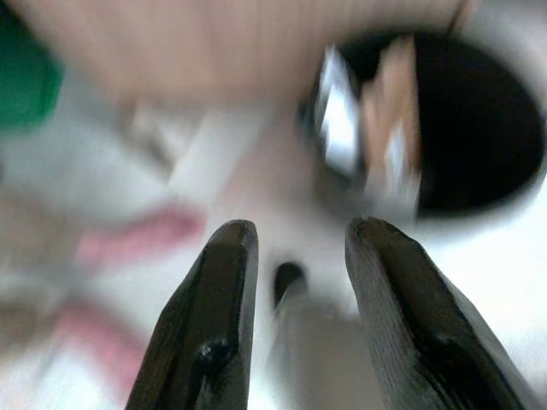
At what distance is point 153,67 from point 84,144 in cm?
38.0

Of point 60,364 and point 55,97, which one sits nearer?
point 60,364

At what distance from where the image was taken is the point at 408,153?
531 millimetres

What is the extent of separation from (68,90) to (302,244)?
699 mm

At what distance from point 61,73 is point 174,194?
475mm

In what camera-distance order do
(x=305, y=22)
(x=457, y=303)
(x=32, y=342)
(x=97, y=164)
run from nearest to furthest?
(x=457, y=303) → (x=305, y=22) → (x=32, y=342) → (x=97, y=164)

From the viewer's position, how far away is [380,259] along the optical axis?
0.072 meters

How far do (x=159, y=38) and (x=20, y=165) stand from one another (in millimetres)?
592

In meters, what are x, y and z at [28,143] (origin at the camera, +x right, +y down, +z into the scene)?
(-0.612, -0.148, 0.851)

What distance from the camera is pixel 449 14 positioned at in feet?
1.473

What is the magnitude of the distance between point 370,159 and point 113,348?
51.4 cm

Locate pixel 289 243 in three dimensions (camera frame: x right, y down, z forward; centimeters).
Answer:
(2.5, 7.8, 67.9)

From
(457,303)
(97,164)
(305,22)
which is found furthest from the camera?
(97,164)

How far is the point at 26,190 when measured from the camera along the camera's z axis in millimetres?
824

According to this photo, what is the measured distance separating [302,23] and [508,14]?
2.215 ft

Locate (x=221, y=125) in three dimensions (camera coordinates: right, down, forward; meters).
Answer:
(-0.121, -0.172, 0.765)

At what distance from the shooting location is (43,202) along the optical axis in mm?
809

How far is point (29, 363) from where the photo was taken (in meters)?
0.604

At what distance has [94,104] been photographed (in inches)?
33.16

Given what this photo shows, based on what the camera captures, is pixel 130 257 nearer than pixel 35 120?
Yes

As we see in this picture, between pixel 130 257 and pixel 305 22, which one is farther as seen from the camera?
pixel 130 257

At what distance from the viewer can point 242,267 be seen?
0.229ft

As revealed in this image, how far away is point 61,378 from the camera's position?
604 millimetres
